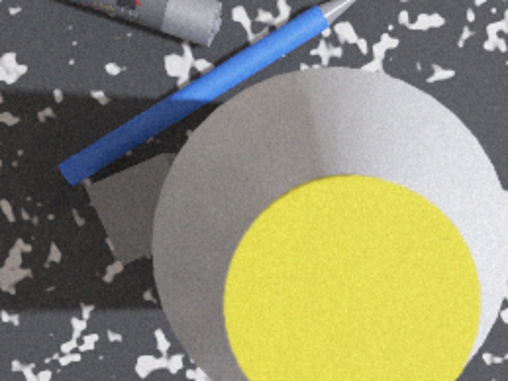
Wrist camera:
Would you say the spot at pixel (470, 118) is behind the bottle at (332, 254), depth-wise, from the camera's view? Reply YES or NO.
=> YES
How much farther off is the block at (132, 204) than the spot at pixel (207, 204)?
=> approx. 0.134 meters
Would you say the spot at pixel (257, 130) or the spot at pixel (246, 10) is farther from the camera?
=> the spot at pixel (246, 10)
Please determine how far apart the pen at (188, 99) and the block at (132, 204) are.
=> approx. 0.040 meters
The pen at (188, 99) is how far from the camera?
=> approx. 0.293 meters
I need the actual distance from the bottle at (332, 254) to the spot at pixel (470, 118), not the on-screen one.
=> approx. 0.207 meters
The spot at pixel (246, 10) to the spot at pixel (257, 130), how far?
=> approx. 0.160 meters
